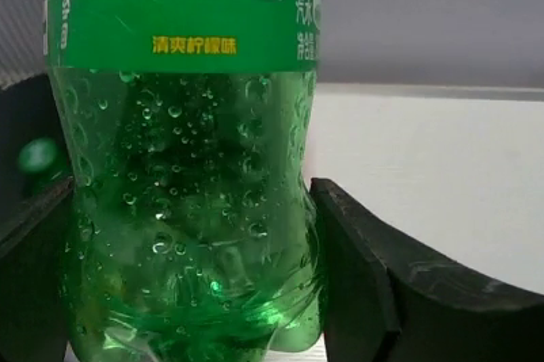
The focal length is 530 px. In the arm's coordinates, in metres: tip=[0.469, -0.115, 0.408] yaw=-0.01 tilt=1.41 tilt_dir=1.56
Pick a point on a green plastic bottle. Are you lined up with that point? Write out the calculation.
Green plastic bottle: pixel (182, 109)
Where the gripper would land if lowered straight down: (199, 187)
Offset right in the image: about -0.001 m
Offset up in the image: about -0.005 m, after correcting for the viewing angle (in raw pixels, the point is above the landing spot)
Image right, in the arm's axes = (cos(yaw), sin(yaw)) = (cos(-0.01), sin(-0.01)) = (1.000, -0.010)
Image up, in the arm's axes = (-sin(yaw), cos(yaw)) = (0.010, 1.000)
Move = offset right * image right + offset up * image up = -0.001 * (1.000, -0.010) + (-0.005) * (0.010, 1.000) = (-0.001, -0.005) m
Goal = tip + move = (0.469, -0.115) + (-0.001, -0.005) = (0.468, -0.120) m
Distance to move = sqrt((-0.001)^2 + (-0.005)^2) = 0.005 m
Lined up (within 0.02 m)? 0.005 < 0.02, so yes
